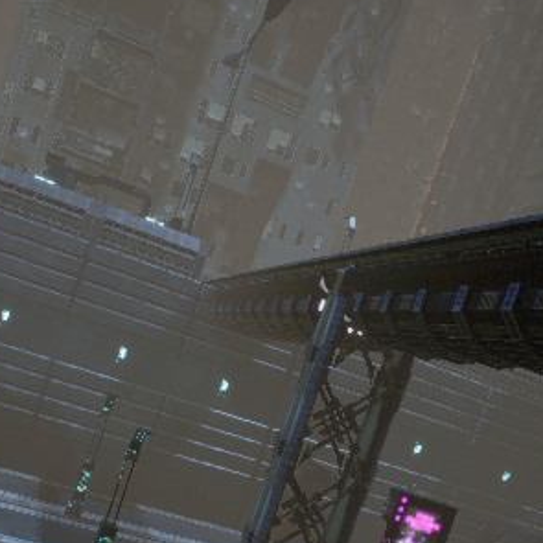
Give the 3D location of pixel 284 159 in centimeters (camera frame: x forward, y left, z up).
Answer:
(4819, -50, 805)

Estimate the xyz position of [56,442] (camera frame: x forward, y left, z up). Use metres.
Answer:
(27.07, 10.68, -8.48)

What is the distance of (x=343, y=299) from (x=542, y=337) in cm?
688

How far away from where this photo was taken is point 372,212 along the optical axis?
80.3 m

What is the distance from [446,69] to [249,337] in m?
63.0

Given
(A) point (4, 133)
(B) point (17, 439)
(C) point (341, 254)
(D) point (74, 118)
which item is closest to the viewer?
(C) point (341, 254)

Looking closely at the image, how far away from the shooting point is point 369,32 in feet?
159

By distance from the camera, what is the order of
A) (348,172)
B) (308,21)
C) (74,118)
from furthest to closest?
(308,21)
(348,172)
(74,118)

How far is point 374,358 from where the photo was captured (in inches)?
1325

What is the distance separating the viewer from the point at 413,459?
113 feet

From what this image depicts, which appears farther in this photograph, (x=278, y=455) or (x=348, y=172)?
(x=348, y=172)

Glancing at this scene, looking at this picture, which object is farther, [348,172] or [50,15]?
[348,172]

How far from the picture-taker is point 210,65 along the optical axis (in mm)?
46365

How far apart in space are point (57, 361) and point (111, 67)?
22.4m

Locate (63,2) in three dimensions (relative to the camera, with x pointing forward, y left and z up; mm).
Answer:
(43469, 14915, 18522)

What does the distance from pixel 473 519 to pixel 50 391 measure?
84.3ft

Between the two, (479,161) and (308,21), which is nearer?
(308,21)

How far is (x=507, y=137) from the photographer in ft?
203

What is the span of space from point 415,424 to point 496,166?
108 ft

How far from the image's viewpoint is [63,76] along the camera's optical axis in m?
42.2

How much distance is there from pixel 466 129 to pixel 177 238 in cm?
4103

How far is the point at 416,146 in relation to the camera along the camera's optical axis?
8024 cm

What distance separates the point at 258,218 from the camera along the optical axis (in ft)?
170
